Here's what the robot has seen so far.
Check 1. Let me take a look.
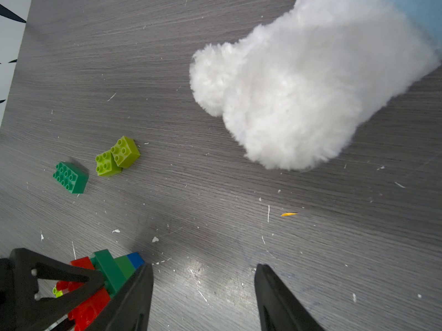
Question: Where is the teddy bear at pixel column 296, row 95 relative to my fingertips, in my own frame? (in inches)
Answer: right by 1.3 inches; up by 3.1 inches; forward by 0.5 inches

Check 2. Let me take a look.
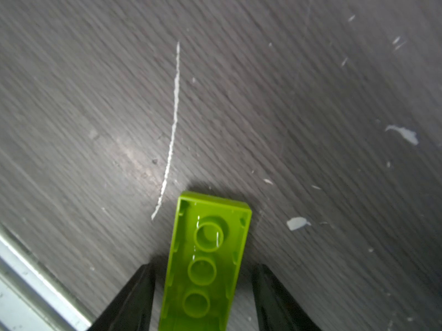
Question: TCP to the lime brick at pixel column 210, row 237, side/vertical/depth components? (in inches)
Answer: right by 0.0 inches; up by 0.9 inches; back by 0.0 inches

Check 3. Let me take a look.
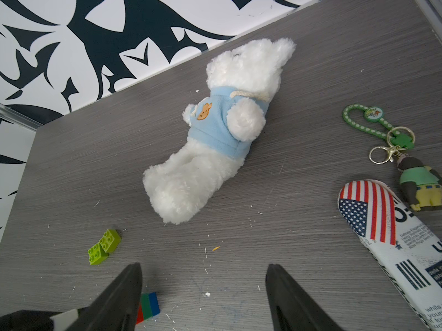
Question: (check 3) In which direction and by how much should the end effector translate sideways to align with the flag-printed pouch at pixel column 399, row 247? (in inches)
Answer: right by 8.1 inches

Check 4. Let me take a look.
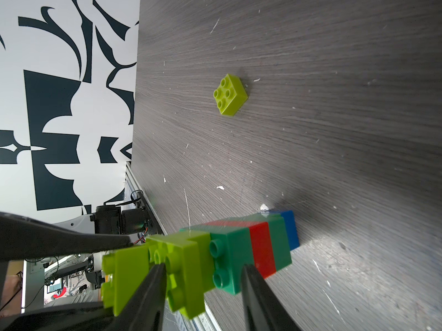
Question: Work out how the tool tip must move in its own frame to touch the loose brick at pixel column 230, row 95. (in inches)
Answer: right by 1.0 inches; up by 2.4 inches; forward by 6.4 inches

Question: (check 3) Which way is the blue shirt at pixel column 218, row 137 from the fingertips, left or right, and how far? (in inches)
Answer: right by 0.6 inches

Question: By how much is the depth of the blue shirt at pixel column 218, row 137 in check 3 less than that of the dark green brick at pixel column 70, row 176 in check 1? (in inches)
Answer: 2.0 inches

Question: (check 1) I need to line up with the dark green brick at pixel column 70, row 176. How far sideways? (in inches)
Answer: left by 9.4 inches

